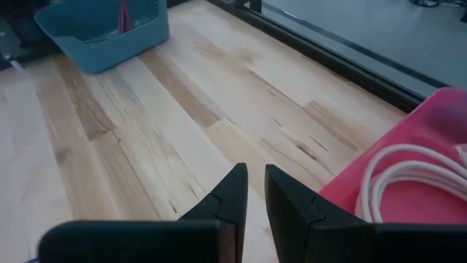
### Determine the left-right offset of the pink bin at pixel (416, 203) from the fingertips.
A: 6.6 in left
B: 6.6 in right
B

### How far is it, along the gripper's heading, from the fingertips to the pink bin at pixel (416, 203)?
A: 3.8 in
B: 5.5 in
C: 2.6 in
D: 1.8 in
A

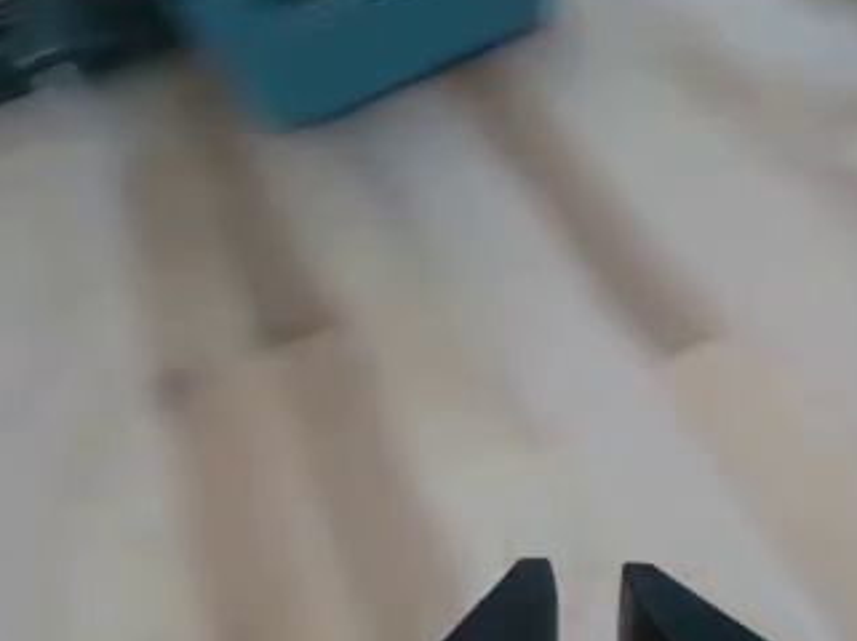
### Determine the left-right offset of the teal bin at pixel (319, 33) from the fingertips.
A: 3.9 in right
B: 3.9 in left
B

### How far is it, along the gripper's heading, from the fingertips to the teal bin at pixel (319, 33)?
A: 9.2 in
B: 13.7 in
B

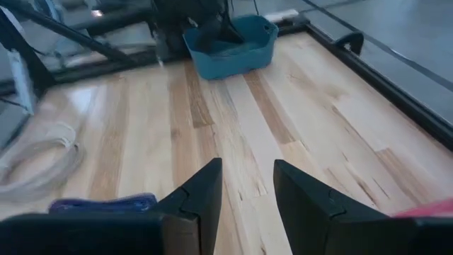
### How far is it, along the gripper's heading, from the fingertips to the blue bin at pixel (235, 59)?
A: 55.4 in
B: 16.9 in
C: 100.3 in
D: 30.6 in
B

